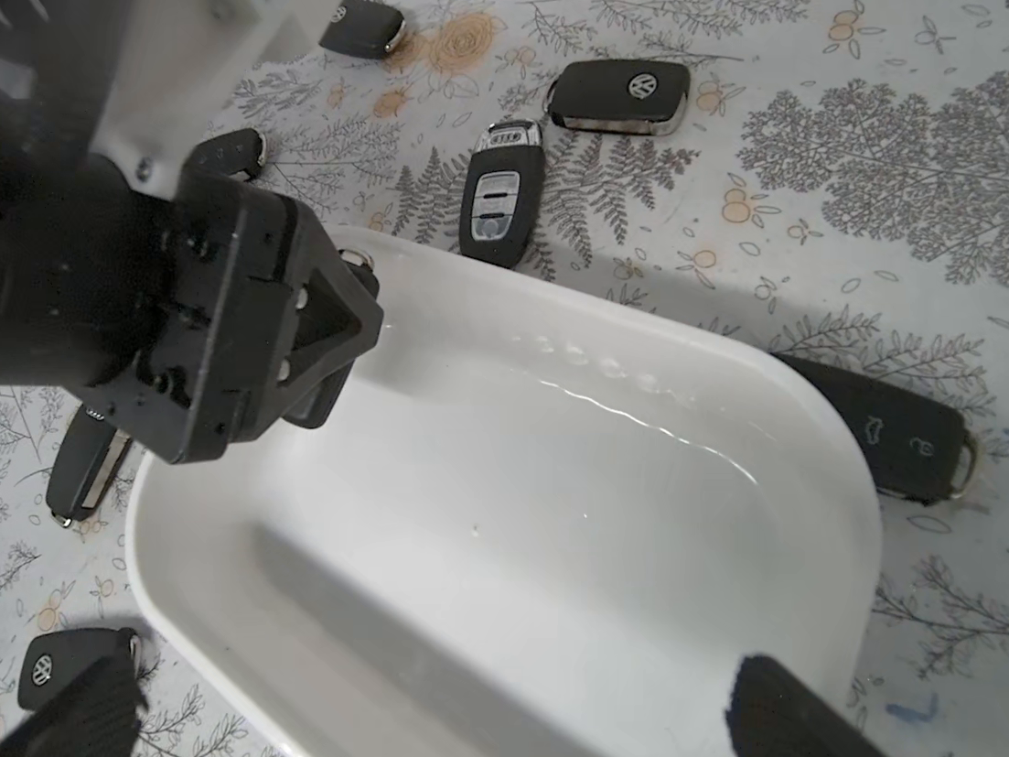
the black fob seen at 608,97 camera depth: 300 millimetres
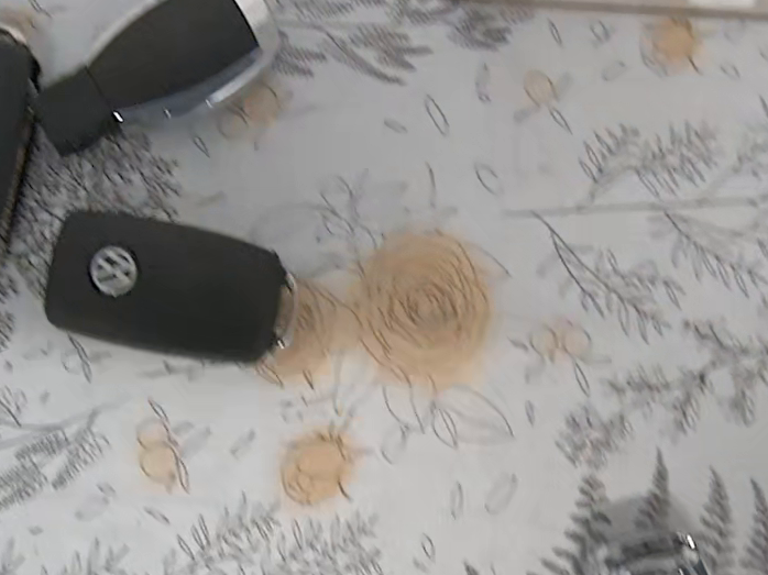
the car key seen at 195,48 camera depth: 214 millimetres
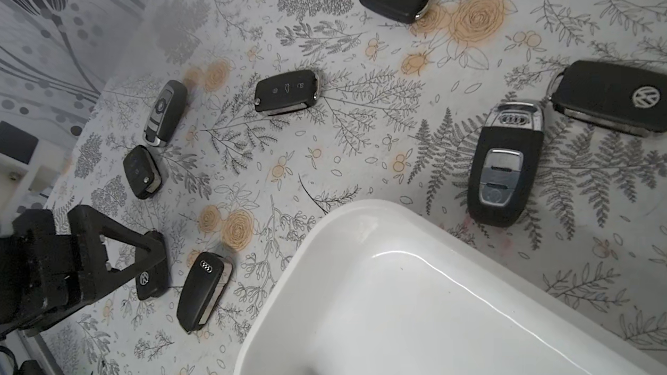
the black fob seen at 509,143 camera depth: 232 millimetres
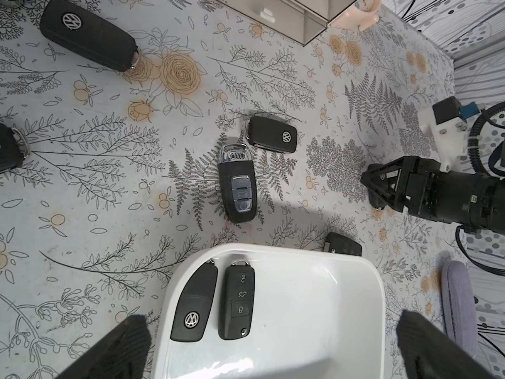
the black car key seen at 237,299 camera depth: 256 millimetres
